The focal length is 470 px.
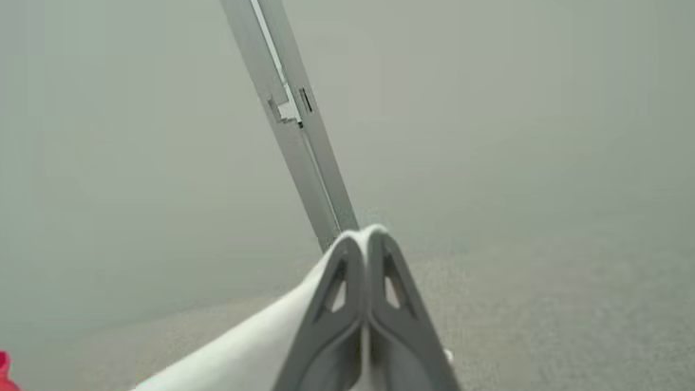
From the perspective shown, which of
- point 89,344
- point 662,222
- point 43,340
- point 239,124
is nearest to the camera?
point 662,222

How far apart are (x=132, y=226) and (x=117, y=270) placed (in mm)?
104

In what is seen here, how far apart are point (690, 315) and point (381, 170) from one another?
0.479 m

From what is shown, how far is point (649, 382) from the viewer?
0.767 ft

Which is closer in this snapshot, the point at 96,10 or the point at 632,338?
the point at 632,338

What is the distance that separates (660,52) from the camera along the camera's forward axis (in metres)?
0.600

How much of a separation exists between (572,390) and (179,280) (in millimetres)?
707

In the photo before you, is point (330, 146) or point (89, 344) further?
point (330, 146)

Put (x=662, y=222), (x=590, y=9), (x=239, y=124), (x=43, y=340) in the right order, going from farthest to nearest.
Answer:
1. (x=43, y=340)
2. (x=239, y=124)
3. (x=590, y=9)
4. (x=662, y=222)

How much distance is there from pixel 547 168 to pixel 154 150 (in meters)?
0.589

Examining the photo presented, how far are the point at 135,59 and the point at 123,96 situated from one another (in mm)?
60

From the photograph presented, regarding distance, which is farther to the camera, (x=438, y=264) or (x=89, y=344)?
(x=89, y=344)

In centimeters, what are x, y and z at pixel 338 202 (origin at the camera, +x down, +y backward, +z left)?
(1.2, -73.7, 1.5)

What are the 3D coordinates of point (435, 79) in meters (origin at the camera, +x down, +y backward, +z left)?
(-0.158, -0.646, -0.119)

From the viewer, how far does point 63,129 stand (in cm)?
72.6

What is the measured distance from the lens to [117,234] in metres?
0.791

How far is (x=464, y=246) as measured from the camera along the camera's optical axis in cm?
74.1

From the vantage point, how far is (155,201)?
29.89 inches

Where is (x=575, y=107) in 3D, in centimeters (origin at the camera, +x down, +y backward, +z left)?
(-11.9, -63.9, -30.9)

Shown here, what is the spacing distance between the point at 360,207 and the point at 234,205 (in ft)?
0.660

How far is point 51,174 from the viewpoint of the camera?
0.760 meters

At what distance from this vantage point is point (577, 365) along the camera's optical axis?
257mm

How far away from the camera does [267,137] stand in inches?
27.40
